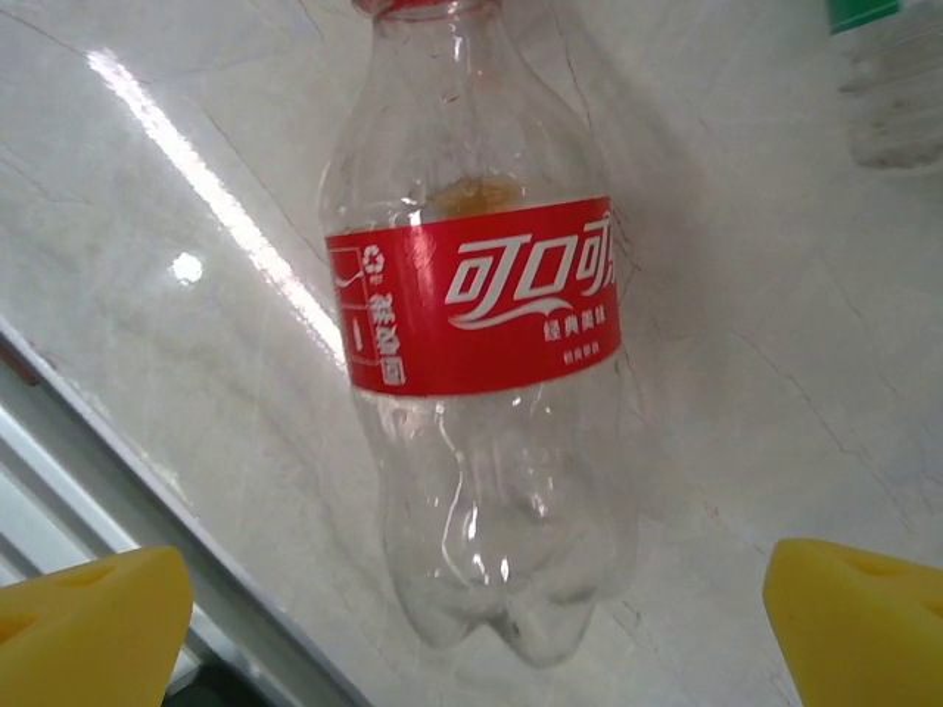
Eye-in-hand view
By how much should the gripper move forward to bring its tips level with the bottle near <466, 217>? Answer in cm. 3 cm
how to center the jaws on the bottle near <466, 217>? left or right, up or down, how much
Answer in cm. left 0 cm, up 5 cm
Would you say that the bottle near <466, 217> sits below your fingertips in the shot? no
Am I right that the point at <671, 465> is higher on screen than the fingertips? yes
